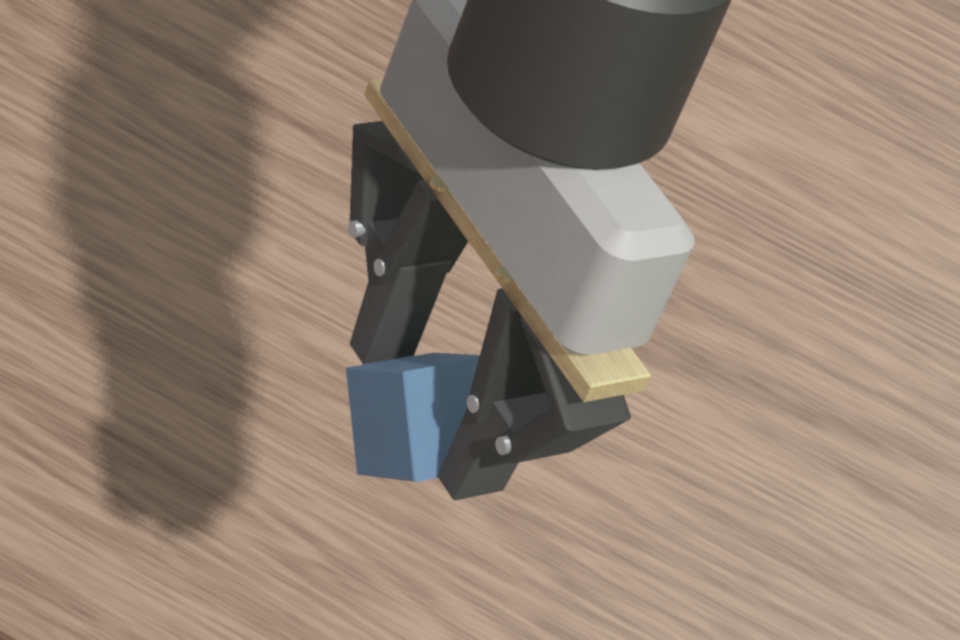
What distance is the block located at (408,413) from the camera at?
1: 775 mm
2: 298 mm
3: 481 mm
1
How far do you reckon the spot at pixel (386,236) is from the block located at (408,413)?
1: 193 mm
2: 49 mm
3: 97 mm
2
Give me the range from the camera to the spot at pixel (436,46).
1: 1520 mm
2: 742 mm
2
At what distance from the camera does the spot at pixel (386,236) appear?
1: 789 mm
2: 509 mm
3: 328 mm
1
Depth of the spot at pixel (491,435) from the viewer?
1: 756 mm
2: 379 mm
1
